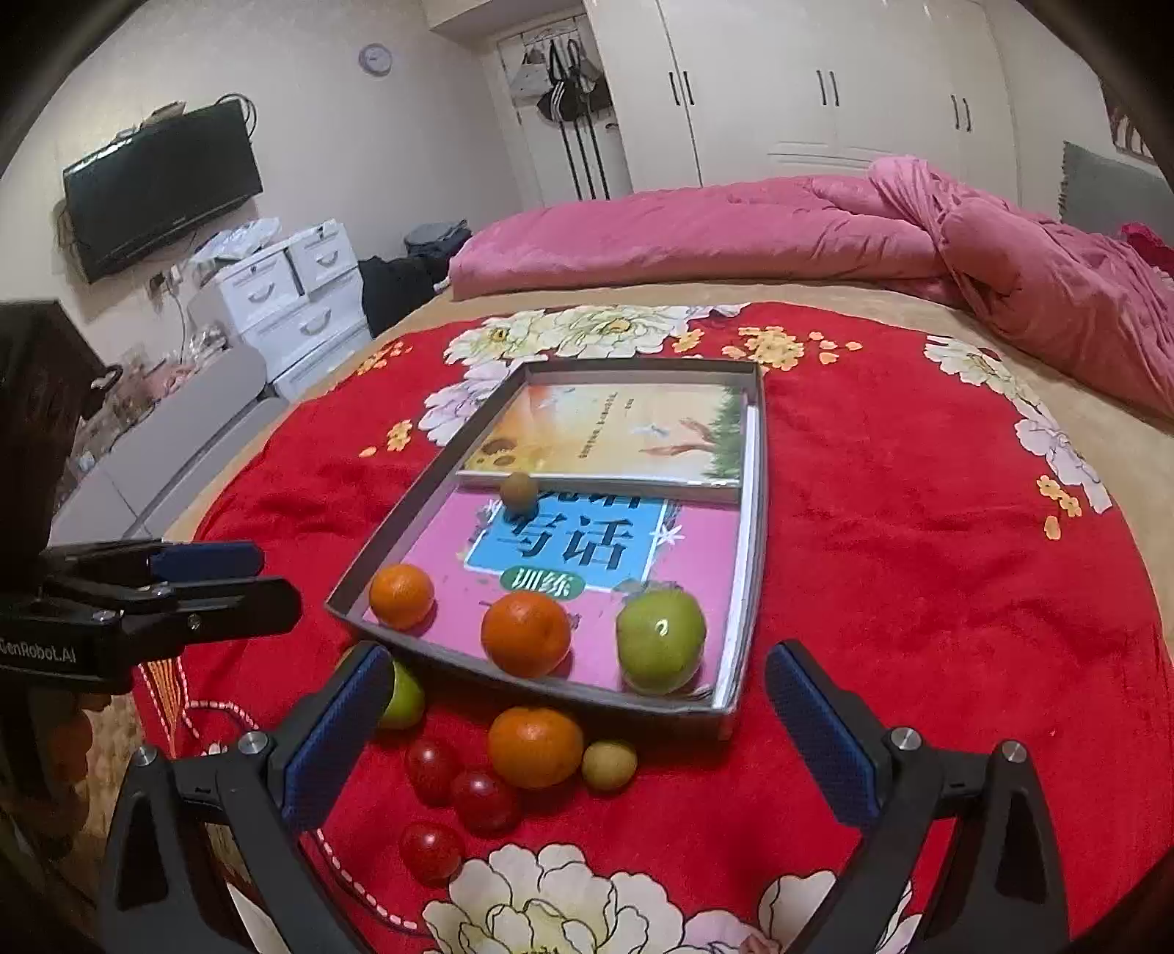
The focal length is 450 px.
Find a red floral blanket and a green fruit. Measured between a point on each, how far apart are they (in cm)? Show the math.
Red floral blanket: at (952, 561), depth: about 19.2 cm
Green fruit: at (662, 624), depth: about 17.6 cm
Difference in the image plane: about 17.9 cm
Depth difference = 19.2 - 17.6 = 1.6 cm
Distance = sqrt(difference in the image plane^2 + depth difference^2) = sqrt(17.9^2 + 1.6^2) = 18.0 cm
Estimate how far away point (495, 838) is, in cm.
15.8
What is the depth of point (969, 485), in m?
0.22
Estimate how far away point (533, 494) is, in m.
0.29
